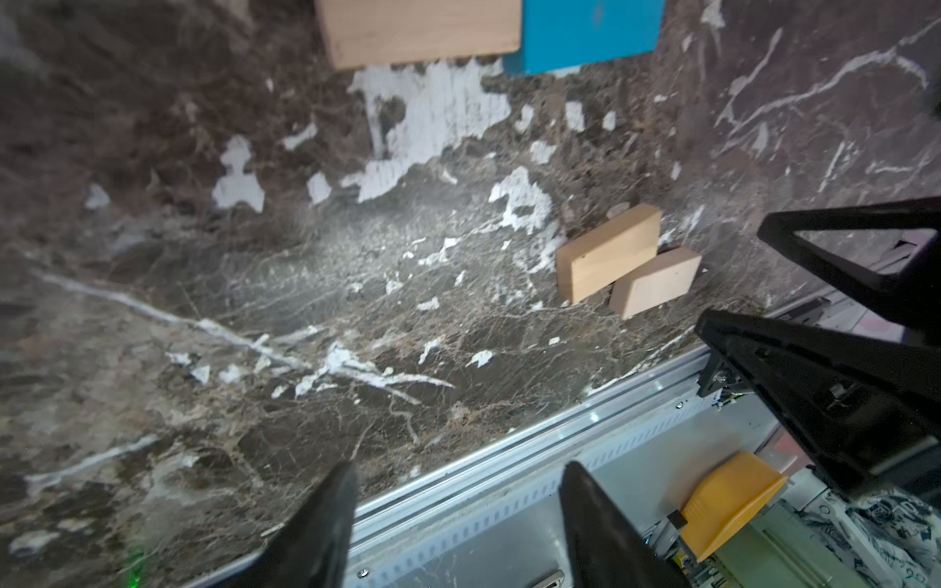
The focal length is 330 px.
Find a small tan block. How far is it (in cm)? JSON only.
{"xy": [615, 248], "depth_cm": 17.4}
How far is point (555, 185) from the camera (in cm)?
15.7
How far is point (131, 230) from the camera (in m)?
0.101
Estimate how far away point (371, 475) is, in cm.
21.0
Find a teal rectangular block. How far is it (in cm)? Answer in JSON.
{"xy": [573, 31], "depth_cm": 11.0}
